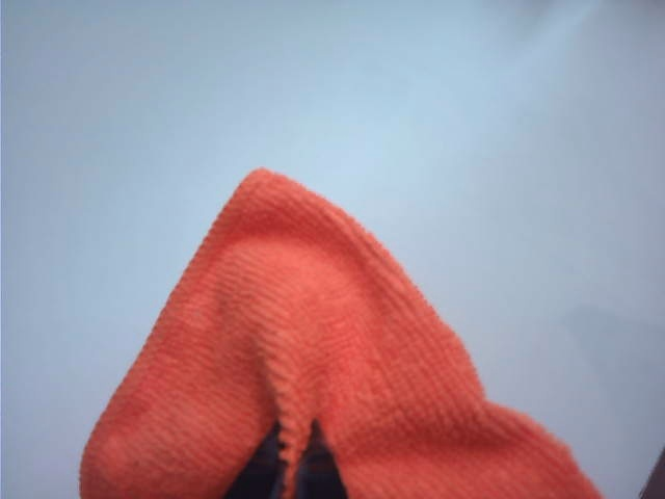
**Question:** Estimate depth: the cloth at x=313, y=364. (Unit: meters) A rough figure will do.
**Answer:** 0.11 m.

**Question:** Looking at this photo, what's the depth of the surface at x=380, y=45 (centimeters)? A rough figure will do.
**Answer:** 40 cm.

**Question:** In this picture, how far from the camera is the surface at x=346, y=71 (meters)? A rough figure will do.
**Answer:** 0.38 m.

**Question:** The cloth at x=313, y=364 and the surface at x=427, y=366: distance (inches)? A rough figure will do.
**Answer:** 1 in.

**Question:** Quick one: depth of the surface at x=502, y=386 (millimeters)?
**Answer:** 261 mm.

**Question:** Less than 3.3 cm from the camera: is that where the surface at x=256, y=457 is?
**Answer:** No.

